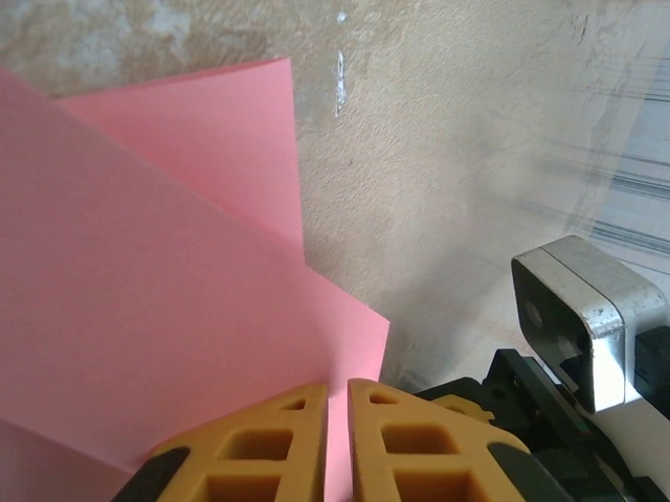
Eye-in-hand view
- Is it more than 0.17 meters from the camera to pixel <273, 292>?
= no
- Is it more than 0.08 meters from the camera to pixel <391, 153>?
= yes
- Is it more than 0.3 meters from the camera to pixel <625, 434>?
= no
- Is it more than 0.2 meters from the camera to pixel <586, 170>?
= yes
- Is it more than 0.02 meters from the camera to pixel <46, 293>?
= yes
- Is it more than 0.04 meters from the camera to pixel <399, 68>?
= yes
